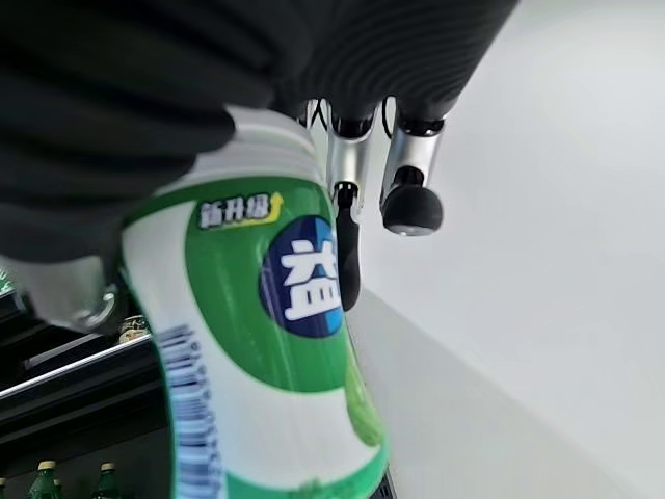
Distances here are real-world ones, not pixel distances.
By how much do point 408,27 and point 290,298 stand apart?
5.9 centimetres

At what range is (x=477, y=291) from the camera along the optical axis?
631 millimetres

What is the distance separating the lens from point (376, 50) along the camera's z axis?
68 millimetres

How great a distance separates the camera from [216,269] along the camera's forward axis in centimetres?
7.3

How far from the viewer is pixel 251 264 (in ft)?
0.240

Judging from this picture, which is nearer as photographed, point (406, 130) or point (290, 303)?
point (290, 303)

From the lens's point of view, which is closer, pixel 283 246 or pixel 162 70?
pixel 162 70

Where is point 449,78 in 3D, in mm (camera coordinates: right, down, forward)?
(32, -45, 79)

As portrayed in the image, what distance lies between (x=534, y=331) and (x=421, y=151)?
597 millimetres

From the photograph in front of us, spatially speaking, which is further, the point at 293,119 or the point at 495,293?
the point at 495,293

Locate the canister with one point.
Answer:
[260, 343]

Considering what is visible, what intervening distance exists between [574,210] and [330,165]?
687 millimetres

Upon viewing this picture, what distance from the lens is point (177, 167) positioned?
65mm

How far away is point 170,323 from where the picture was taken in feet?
0.244

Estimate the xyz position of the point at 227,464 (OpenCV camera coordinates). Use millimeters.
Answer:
(-19, 43, 71)

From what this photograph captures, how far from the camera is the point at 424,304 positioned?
656mm

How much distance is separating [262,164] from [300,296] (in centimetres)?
3.1

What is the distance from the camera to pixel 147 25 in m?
0.045
